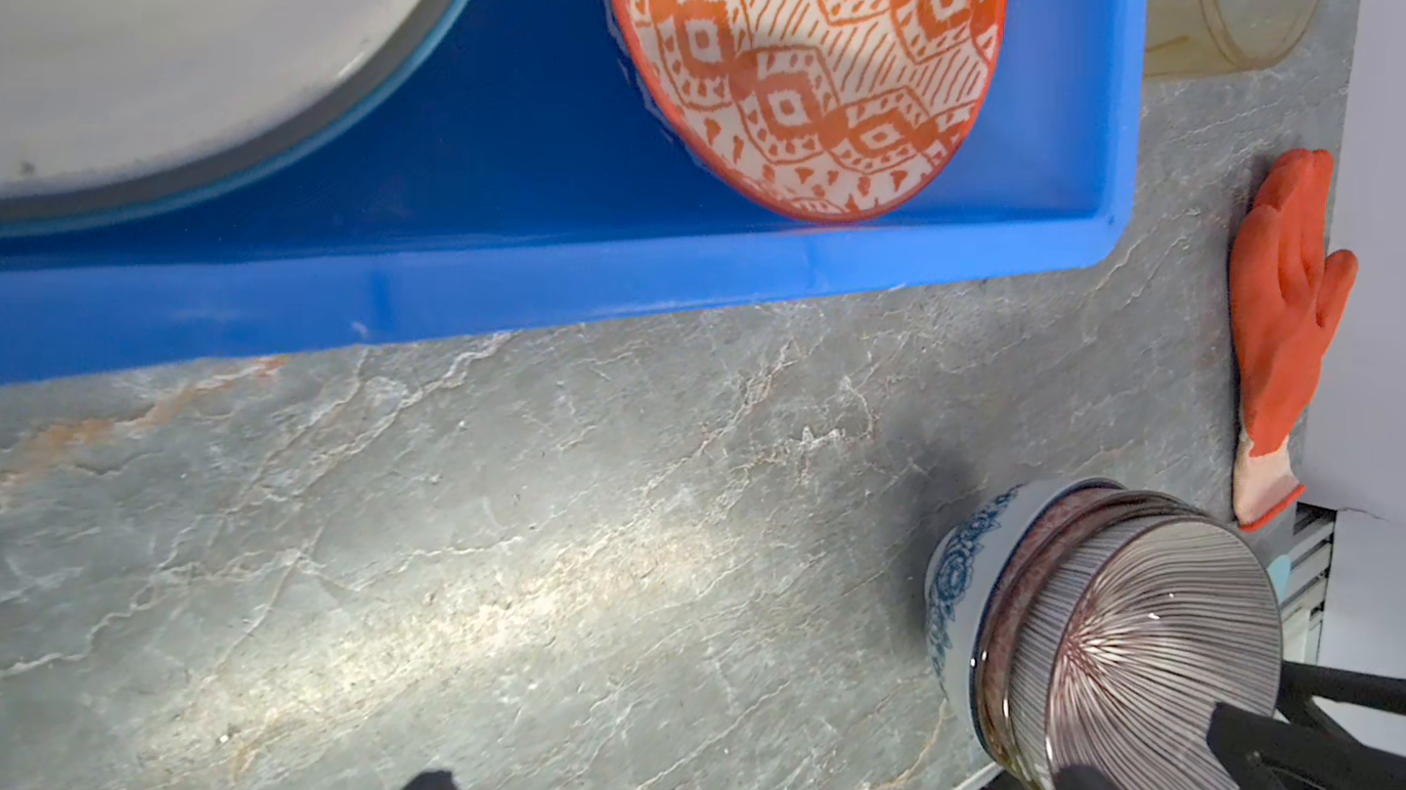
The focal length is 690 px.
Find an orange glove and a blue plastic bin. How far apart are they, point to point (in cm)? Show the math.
Orange glove: at (1286, 287), depth ≈ 40.9 cm
Blue plastic bin: at (468, 159), depth ≈ 18.5 cm
Difference in the image plane ≈ 39.3 cm
Depth difference = 40.9 − 18.5 = 22.4 cm
Total distance = √(difference in the image plane² + depth difference²) = √(39.3² + 22.4²) = 45.2 cm
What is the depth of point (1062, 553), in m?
0.239
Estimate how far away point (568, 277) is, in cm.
11.1
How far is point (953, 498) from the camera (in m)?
0.317
